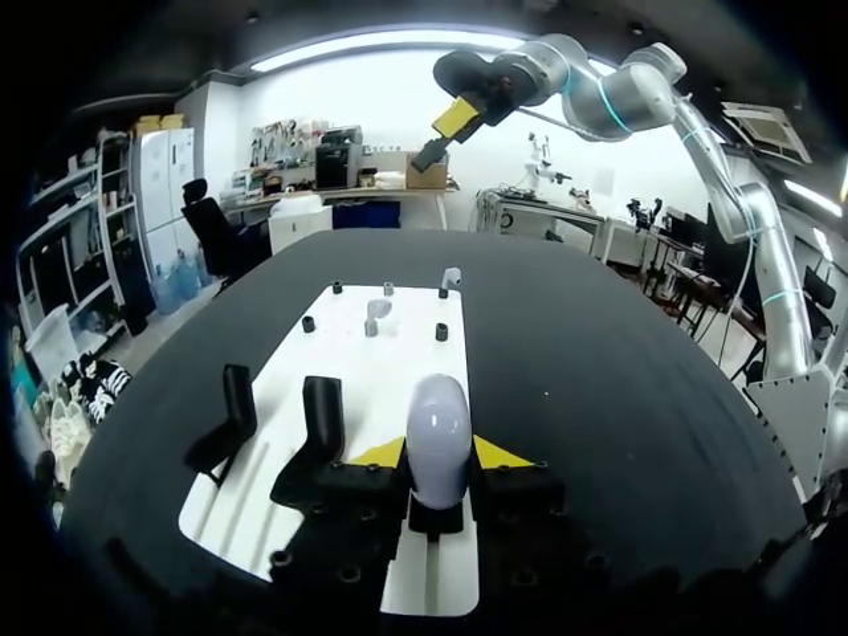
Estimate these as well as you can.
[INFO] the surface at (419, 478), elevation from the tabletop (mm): 46
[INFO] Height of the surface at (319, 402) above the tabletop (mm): 40
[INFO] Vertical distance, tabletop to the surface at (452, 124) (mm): 190
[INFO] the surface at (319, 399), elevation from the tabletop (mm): 41
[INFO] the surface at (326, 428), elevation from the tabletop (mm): 30
